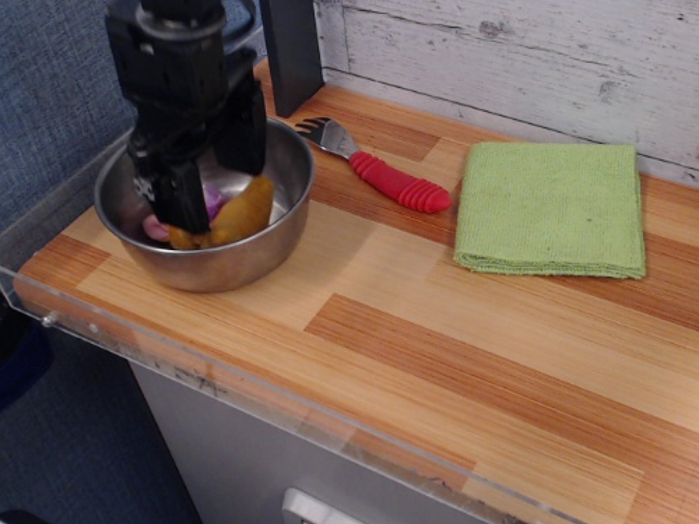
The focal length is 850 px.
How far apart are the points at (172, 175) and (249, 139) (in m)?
0.071
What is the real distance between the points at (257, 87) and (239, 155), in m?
0.043
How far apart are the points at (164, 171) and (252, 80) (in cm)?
8.8
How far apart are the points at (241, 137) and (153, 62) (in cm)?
7.8
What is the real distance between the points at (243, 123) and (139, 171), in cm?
7.0
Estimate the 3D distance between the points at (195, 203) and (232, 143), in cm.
6.3
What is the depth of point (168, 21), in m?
0.384
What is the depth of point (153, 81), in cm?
40.7
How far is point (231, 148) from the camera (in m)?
0.477
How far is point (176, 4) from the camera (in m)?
0.377
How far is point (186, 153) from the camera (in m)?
0.420
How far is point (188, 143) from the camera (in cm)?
42.3
